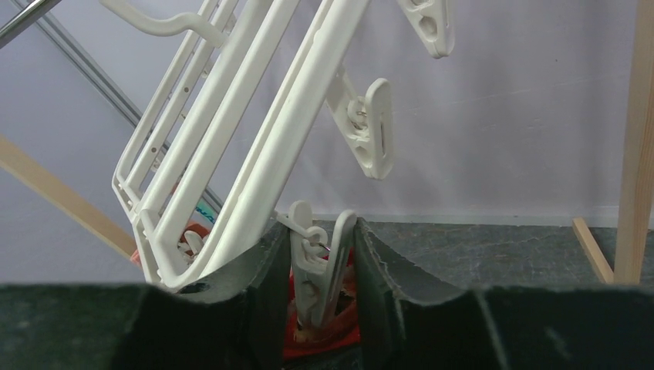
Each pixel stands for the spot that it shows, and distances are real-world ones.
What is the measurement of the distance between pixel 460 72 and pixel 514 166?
178 mm

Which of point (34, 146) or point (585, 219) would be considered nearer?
point (585, 219)

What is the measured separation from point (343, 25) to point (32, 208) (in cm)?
83.2

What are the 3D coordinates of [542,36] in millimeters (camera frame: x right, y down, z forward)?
(252, -173, 383)

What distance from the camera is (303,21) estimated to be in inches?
19.59

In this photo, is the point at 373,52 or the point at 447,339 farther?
the point at 373,52

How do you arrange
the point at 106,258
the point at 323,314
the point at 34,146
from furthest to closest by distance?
the point at 106,258 → the point at 34,146 → the point at 323,314

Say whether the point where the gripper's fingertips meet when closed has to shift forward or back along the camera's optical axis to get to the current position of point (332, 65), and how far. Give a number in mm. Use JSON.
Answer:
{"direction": "back", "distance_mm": 26}

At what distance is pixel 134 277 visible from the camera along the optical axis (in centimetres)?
83.2

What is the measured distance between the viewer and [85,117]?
76.0 centimetres

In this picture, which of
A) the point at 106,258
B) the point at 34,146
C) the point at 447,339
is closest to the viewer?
the point at 447,339

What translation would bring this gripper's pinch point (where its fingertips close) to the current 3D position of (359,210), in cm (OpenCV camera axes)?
(8.0, 3.9, 61.1)

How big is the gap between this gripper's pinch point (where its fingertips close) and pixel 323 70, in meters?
0.065

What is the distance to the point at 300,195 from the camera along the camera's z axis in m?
0.818

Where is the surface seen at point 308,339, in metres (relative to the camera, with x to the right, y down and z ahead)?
(-0.007, 0.068, 0.147)

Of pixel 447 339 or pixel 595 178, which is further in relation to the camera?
pixel 595 178

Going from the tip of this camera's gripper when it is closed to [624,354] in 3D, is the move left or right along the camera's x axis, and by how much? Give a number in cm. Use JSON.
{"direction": "right", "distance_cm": 2.9}

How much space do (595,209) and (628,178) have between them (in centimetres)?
27.4

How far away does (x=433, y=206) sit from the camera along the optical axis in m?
0.655

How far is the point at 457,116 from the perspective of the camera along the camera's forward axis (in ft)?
1.632

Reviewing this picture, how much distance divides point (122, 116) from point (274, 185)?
0.874 metres

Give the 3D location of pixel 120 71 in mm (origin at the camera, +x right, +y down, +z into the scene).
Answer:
(-460, -259, 743)

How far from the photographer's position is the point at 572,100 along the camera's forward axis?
417 millimetres

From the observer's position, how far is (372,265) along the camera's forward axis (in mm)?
97

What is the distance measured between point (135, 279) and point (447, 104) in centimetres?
82.1

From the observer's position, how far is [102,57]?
0.733 m

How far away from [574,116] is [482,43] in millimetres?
156
